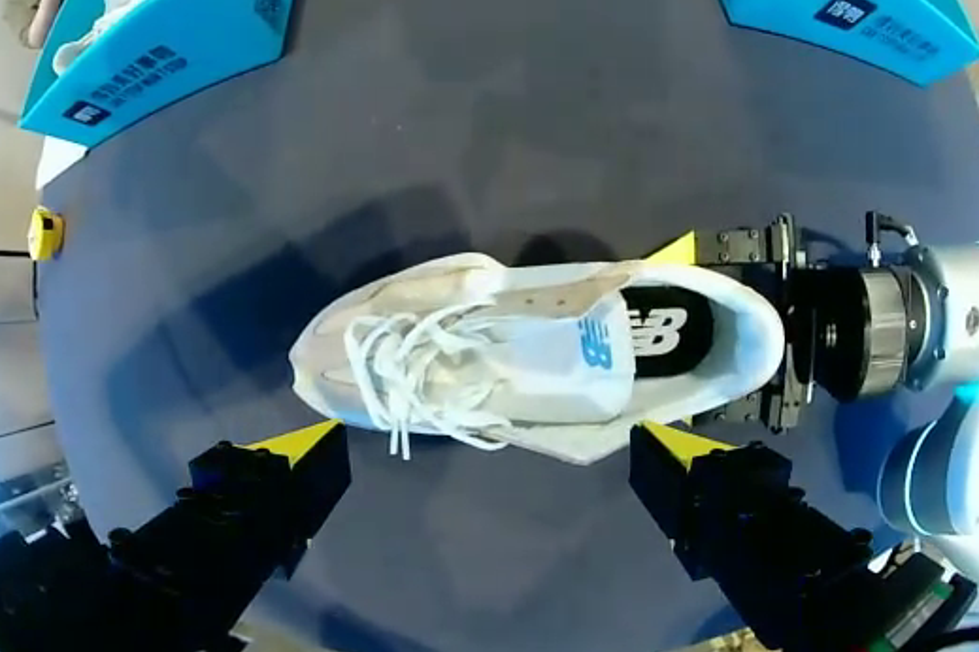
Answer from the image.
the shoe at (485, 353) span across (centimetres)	9
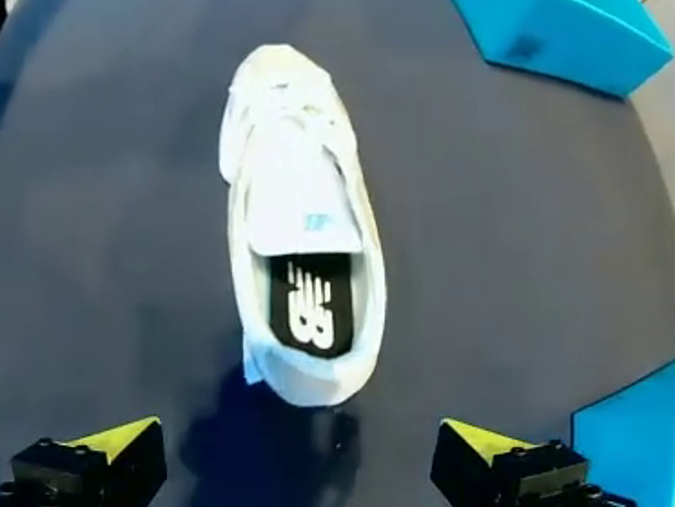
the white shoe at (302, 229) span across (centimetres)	8
